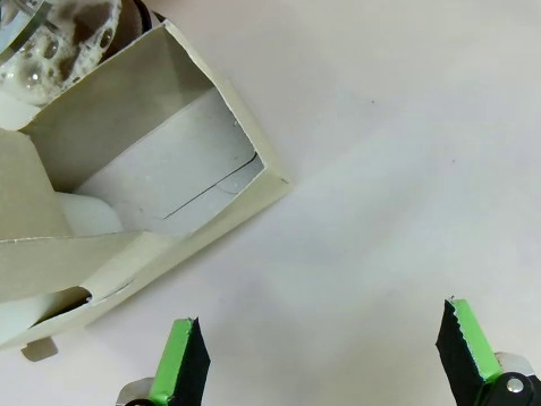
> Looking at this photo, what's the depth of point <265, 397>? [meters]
approximately 0.238 m
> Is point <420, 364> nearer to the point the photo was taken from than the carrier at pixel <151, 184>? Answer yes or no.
yes
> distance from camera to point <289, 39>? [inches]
approximately 10.1 in
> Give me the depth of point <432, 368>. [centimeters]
approximately 21.8 cm
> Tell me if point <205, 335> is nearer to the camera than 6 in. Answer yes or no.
no
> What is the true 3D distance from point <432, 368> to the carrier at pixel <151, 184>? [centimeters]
approximately 21.3 cm
